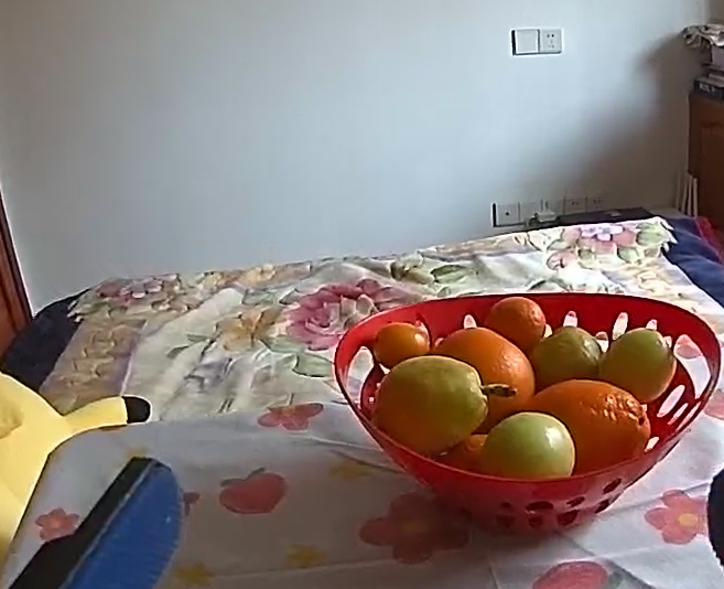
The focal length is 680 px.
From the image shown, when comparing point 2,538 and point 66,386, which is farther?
point 66,386

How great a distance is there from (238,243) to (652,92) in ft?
5.104

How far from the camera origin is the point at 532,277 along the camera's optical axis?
1.394 m

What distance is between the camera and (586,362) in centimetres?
44.1

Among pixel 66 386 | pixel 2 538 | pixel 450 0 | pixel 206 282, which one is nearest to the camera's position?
pixel 2 538

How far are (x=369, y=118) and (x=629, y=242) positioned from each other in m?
1.021

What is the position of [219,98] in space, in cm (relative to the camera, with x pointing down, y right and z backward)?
(-63.0, -47.4, -211.1)

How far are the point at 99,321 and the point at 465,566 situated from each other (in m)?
1.135

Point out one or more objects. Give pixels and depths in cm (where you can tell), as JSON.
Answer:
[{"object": "red basket", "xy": [694, 367]}, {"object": "yellowish pear", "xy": [431, 402], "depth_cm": 38.3}]

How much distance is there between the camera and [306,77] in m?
2.103

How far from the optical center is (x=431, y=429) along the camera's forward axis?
1.259 ft

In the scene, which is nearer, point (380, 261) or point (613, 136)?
point (380, 261)

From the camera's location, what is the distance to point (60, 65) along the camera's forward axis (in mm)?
2021

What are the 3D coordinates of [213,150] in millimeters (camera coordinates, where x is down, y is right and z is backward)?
(-471, -501, -2179)

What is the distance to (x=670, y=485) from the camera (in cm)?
41.4

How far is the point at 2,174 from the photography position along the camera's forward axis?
2.150m

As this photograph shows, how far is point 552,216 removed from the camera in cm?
233.9

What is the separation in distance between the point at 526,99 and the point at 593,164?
349mm
